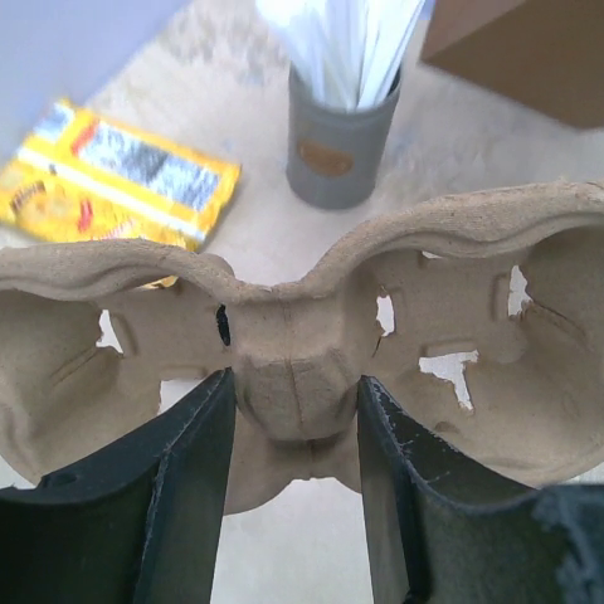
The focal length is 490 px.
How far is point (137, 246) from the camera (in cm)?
12.6
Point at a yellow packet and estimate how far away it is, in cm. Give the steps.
Position in the image: (107, 176)
Endpoints: (14, 155), (212, 232)
Span in the image = √((212 - 14)² + (232 - 155)²) = 212 px
Actual span ≈ 22.8 cm
Distance from the camera = focal length · actual span / span in the image = 490 · 22.8 / 212 = 52.7 cm
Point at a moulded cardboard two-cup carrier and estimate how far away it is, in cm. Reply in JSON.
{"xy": [303, 341], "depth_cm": 13.5}
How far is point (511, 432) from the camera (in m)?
0.166
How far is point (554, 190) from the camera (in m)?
0.115
